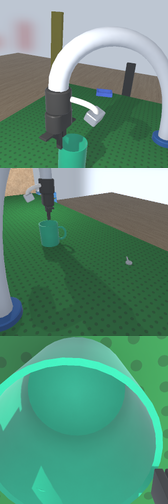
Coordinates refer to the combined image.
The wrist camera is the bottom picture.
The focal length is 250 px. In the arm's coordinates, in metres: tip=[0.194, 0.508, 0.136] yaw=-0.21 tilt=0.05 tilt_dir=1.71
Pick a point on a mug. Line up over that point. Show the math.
Mug: at (70, 429)
Going straight down, the gripper lands at: (128, 408)
Offset right in the image ~ -0.047 m
Offset up in the image ~ -0.018 m
Image right, in the arm's axes = (cos(yaw), sin(yaw)) = (cos(-0.21), sin(-0.21)) = (0.978, -0.208)
Image up, in the arm's axes = (-sin(yaw), cos(yaw)) = (0.208, 0.978)
Move = offset right * image right + offset up * image up = -0.047 * (0.978, -0.208) + (-0.018) * (0.208, 0.978) = (-0.050, -0.008) m
Goal = tip + move = (0.194, 0.508) + (-0.050, -0.008) = (0.144, 0.500) m
Distance to move = sqrt((-0.050)**2 + (-0.008)**2) = 0.051 m
Already lined up (within 0.02 m)? 0.051 >= 0.02, so no
